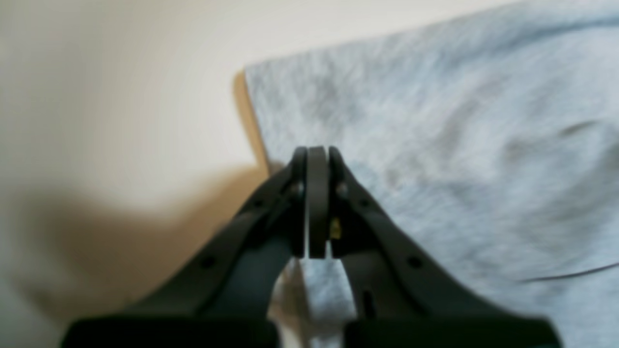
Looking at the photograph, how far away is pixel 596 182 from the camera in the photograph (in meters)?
0.13

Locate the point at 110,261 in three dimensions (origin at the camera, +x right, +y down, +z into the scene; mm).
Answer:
(-145, 60, 185)

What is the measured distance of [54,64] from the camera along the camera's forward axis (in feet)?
0.56

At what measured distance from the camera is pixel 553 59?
0.13m

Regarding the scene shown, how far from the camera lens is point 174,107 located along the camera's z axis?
0.16 m

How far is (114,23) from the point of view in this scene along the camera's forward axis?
16.3 centimetres

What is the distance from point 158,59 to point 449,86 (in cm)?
17.1

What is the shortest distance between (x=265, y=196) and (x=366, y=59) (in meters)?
0.10

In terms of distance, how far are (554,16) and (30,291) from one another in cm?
38.7

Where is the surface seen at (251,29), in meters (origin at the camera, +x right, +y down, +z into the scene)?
(-0.036, -0.085, 0.151)

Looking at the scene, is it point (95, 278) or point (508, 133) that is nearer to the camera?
point (508, 133)

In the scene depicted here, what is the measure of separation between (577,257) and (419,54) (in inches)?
5.32

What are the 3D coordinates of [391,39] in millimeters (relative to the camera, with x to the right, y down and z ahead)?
(41, -74, 141)

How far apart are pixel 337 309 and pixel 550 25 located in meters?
0.19

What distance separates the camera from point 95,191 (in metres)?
0.18

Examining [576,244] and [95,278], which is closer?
[576,244]

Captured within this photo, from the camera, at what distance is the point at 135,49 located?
0.532ft

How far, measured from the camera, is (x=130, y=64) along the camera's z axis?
0.16 metres

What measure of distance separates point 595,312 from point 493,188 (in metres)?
0.09

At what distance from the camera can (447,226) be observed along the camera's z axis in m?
0.15
